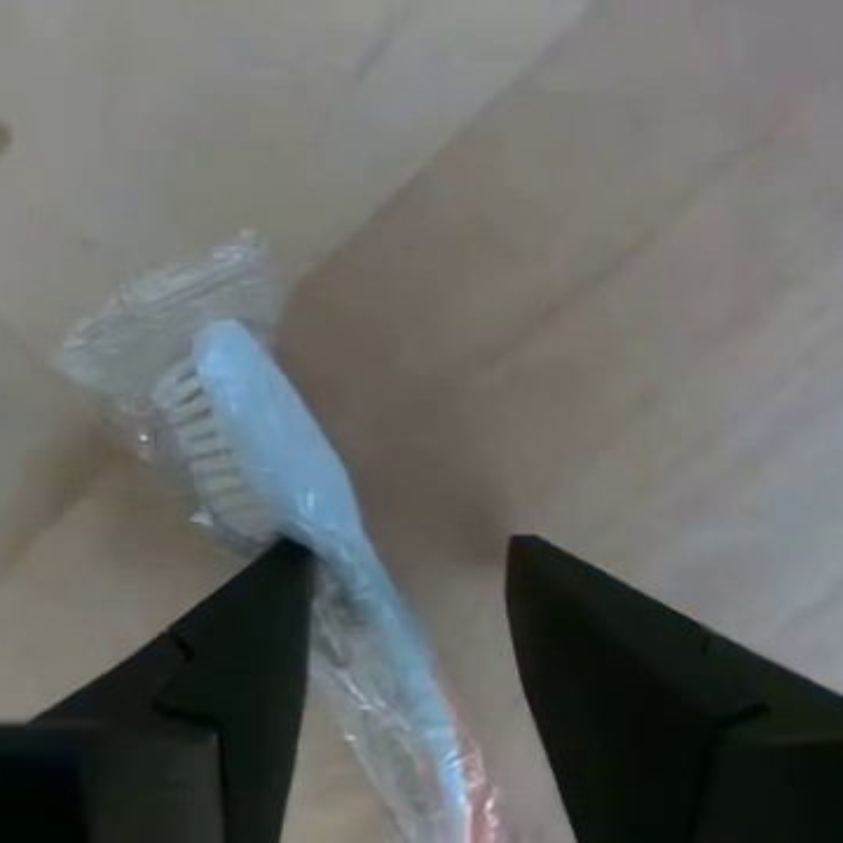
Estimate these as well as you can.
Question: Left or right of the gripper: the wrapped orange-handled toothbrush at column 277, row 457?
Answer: left

